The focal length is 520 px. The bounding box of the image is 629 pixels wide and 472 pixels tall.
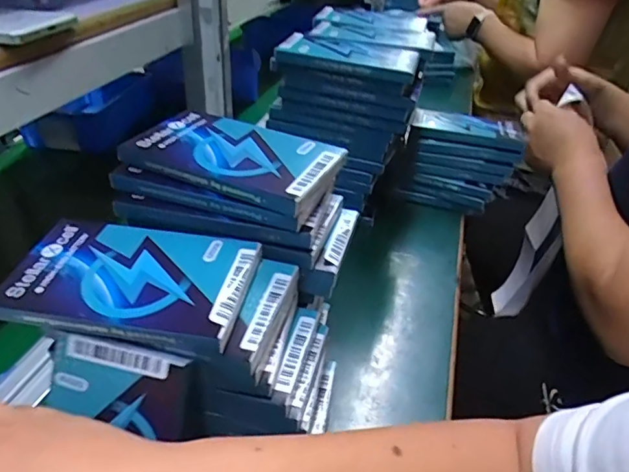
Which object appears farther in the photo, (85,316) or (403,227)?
(403,227)

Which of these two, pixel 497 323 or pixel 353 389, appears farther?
pixel 497 323

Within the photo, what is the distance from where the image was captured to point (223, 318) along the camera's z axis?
0.875ft

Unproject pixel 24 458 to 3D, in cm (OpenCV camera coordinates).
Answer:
(-11.8, 9.0, 20.9)

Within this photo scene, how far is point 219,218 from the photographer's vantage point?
0.329 m

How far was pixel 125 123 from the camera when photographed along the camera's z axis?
0.798m

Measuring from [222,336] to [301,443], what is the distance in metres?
0.065

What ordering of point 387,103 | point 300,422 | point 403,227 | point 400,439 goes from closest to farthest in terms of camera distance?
point 400,439 → point 300,422 → point 387,103 → point 403,227

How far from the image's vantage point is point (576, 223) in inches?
23.43

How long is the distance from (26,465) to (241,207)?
0.567ft

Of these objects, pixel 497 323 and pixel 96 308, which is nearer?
pixel 96 308

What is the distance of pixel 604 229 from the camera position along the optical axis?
548mm

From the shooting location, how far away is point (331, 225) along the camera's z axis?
0.366 m

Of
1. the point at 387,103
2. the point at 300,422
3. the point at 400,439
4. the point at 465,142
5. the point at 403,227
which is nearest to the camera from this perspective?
the point at 400,439

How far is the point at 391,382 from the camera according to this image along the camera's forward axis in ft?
1.362

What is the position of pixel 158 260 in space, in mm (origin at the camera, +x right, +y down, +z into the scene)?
(-91, 15, 301)

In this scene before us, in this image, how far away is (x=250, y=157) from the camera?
0.338 m

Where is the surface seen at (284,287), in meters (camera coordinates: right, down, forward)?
(-0.018, 0.031, 0.308)

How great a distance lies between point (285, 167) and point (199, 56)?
301 millimetres

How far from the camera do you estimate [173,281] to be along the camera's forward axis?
28.7 centimetres

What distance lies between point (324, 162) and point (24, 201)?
2.042ft

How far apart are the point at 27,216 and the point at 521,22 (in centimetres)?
94.5

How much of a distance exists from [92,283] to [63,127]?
1.674ft
